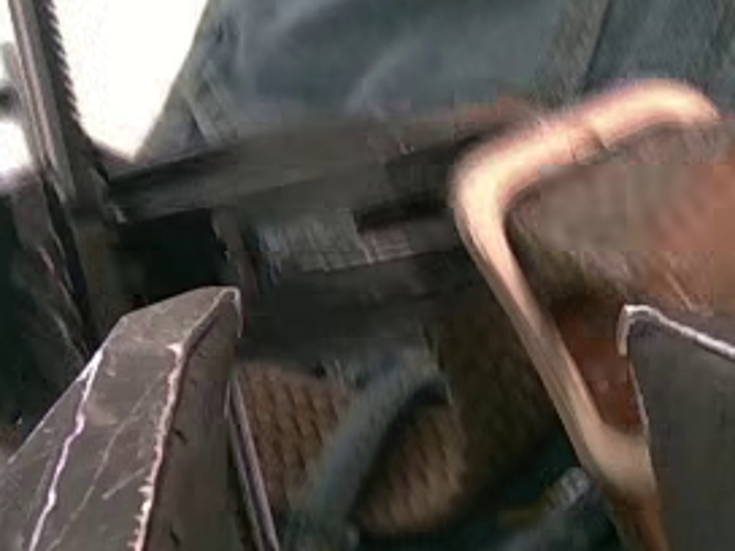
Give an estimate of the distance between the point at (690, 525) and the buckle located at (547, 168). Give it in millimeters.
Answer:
52 millimeters
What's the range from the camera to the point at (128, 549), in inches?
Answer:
2.5 inches
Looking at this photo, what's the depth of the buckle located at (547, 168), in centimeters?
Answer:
12.8 centimeters
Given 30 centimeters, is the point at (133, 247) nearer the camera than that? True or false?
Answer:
true
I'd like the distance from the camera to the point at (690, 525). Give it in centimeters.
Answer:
8.8 centimeters
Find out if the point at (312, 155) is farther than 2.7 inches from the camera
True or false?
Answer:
true
